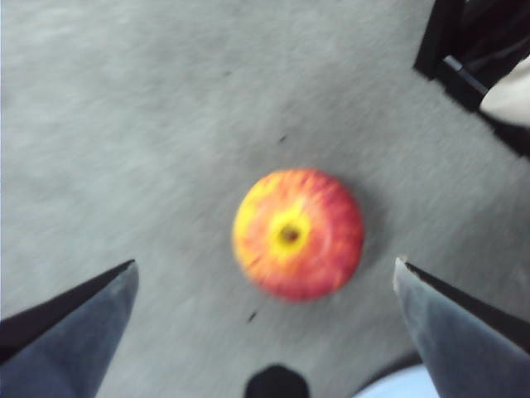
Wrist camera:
Identify whether the apple is left or right of the gripper in the image.
=> Right
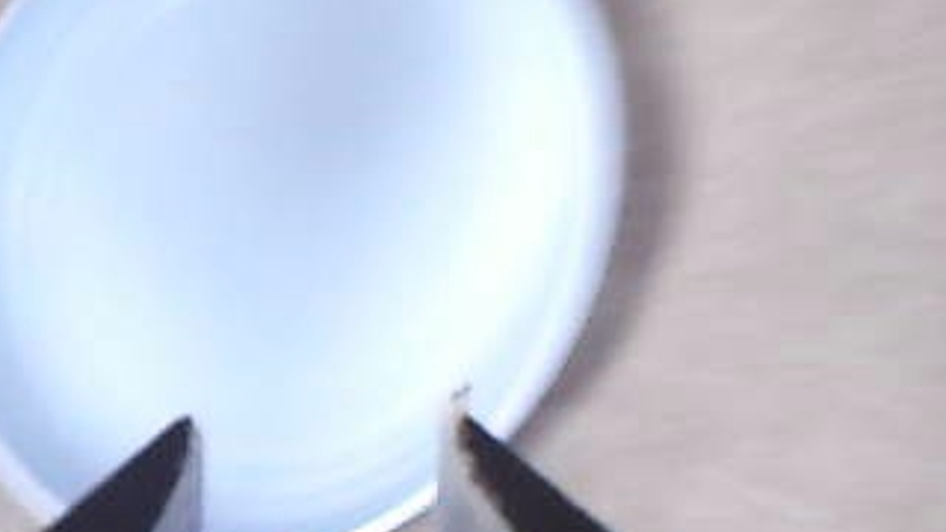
Identify whether the plate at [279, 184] is left or right of the gripper in the image.
=> Left
